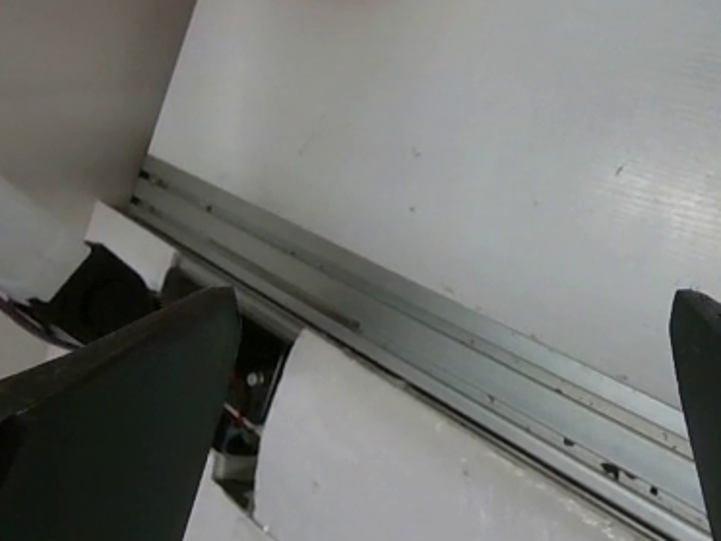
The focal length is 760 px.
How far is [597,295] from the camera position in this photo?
15.99 inches

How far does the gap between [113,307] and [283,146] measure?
0.602ft

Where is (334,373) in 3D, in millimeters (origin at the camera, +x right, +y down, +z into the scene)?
(-16, 71, 548)

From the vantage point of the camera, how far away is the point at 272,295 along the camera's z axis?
2.098 feet

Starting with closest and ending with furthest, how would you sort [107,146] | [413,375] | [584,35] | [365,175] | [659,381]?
[659,381]
[584,35]
[413,375]
[365,175]
[107,146]

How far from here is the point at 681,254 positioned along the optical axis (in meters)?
0.371

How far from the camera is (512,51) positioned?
0.474 m

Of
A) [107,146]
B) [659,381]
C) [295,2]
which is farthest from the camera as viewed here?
[107,146]

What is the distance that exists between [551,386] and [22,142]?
2.029ft

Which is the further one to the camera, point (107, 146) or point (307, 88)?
point (107, 146)

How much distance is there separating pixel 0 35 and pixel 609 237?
0.635m

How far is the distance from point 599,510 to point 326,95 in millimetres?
377

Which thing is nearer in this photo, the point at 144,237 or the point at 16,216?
the point at 16,216

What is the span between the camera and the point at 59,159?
83.6 centimetres

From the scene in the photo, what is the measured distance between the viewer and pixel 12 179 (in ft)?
2.685

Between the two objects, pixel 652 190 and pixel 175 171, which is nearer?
pixel 652 190

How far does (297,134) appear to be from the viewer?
0.633 meters

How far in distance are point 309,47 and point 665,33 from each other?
1.080ft

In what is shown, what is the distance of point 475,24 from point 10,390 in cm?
45.7

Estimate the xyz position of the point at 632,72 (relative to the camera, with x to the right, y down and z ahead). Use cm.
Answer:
(15.3, -11.1, 40.5)

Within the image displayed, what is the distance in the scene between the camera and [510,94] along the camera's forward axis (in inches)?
18.55

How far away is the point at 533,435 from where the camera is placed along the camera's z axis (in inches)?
17.04

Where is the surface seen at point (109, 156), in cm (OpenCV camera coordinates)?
(-26.7, -12.5, 86.2)
